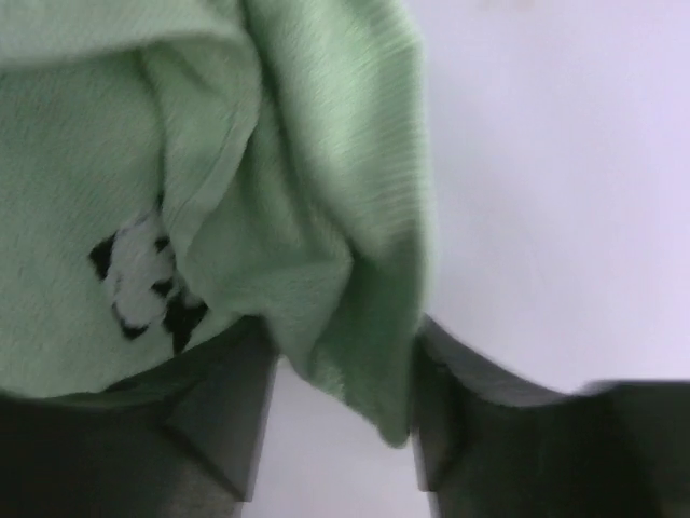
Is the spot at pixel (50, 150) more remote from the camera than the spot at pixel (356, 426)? no
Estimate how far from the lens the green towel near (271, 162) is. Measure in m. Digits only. 0.120
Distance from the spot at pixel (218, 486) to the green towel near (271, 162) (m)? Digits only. 0.082
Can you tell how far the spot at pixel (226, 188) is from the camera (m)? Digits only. 0.121
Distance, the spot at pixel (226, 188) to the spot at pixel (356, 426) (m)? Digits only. 0.107
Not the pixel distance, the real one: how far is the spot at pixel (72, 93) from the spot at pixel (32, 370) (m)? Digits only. 0.068
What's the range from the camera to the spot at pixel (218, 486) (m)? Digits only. 0.086
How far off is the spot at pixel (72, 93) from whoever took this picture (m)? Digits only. 0.099
